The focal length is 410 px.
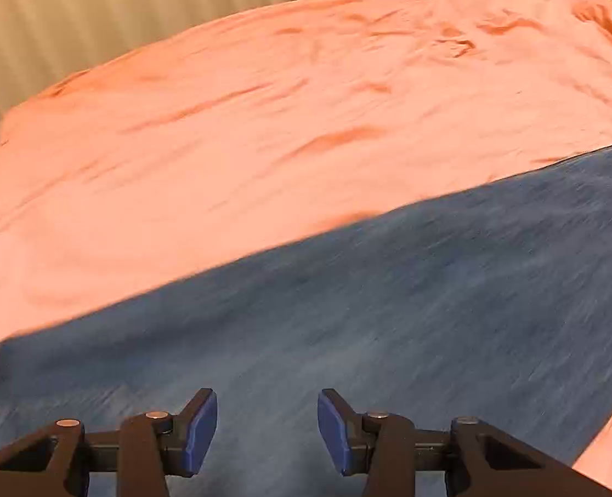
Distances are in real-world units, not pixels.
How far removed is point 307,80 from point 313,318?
17.83 inches

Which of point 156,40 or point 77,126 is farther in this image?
point 156,40

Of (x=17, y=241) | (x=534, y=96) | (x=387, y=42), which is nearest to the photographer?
(x=17, y=241)

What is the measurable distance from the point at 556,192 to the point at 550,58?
0.460 meters

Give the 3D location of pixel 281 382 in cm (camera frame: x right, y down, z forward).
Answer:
(-1.5, 8.7, 25.5)

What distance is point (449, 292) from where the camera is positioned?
295mm

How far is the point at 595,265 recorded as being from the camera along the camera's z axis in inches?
11.96

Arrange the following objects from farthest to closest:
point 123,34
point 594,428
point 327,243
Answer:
1. point 123,34
2. point 327,243
3. point 594,428

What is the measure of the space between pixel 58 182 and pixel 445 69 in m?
0.626

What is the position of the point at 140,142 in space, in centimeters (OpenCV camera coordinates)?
(-23.8, -16.1, 54.8)

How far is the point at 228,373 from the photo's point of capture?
261mm

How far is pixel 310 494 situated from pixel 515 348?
0.175 m

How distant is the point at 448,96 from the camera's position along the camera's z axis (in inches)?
21.36

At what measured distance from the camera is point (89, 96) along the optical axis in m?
0.738

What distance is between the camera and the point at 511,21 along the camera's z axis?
2.297 feet

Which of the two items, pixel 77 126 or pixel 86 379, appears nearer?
pixel 86 379

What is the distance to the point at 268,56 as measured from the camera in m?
0.712

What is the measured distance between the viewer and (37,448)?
0.230 feet

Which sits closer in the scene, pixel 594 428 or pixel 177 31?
pixel 594 428

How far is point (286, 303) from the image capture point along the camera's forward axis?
294 mm

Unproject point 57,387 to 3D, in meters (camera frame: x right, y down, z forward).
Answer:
(-0.186, 0.100, 0.250)

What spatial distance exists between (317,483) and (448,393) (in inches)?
4.02

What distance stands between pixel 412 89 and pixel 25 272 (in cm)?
57.0
